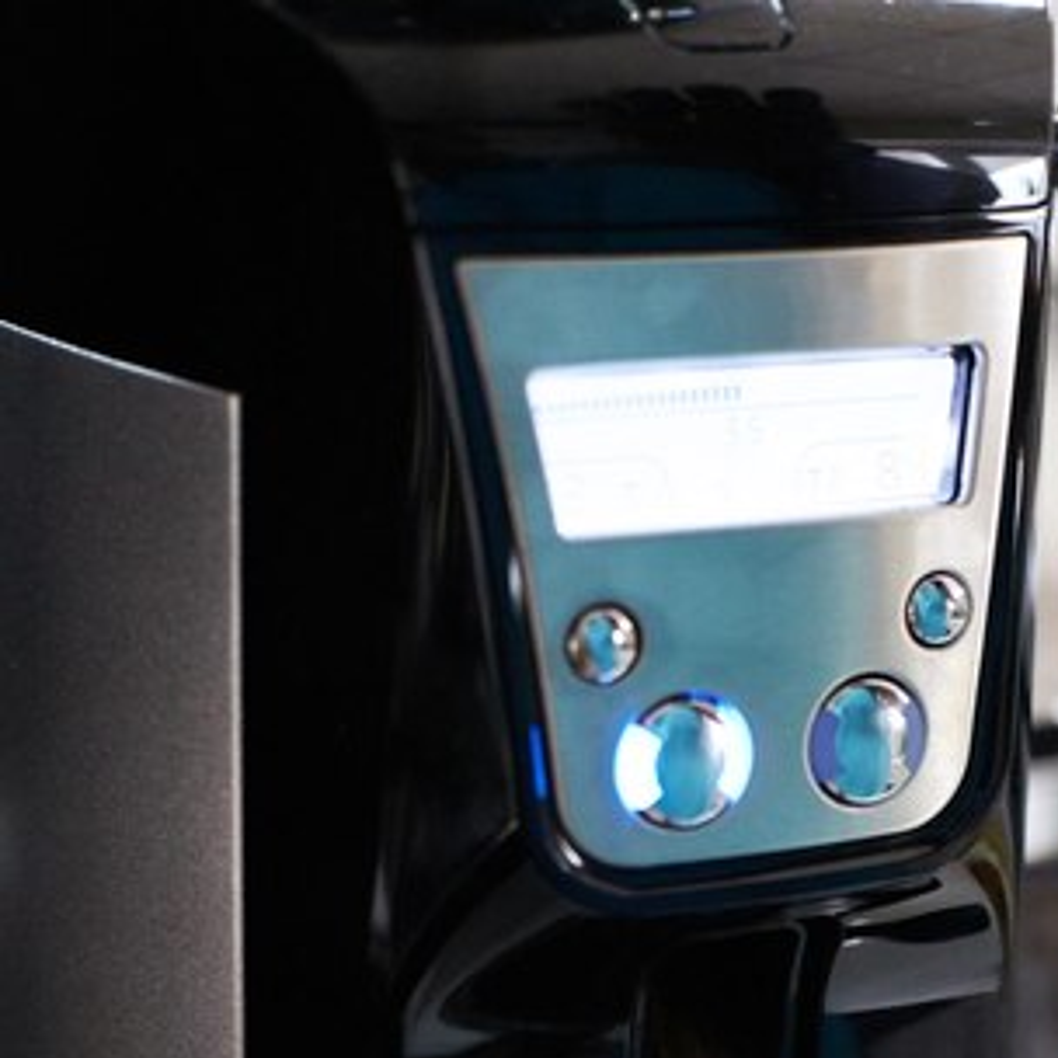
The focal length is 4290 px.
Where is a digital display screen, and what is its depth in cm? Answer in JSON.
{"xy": [749, 440], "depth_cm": 66.9}
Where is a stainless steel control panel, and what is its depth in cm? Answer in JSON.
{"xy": [753, 537], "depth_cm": 67.3}
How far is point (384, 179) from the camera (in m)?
0.63
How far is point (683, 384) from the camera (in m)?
0.66
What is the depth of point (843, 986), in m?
0.72
